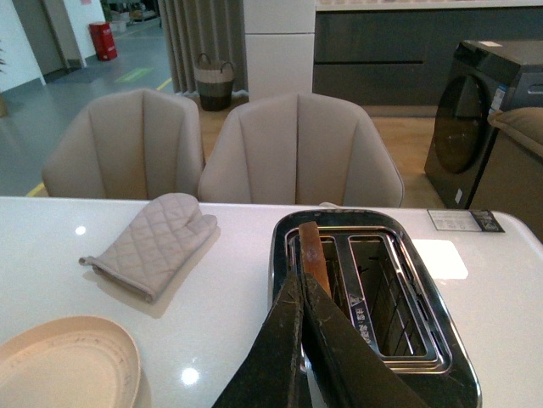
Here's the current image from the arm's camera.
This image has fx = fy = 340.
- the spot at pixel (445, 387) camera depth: 233 mm
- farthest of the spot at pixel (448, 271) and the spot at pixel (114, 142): The spot at pixel (114, 142)
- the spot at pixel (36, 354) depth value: 451 mm
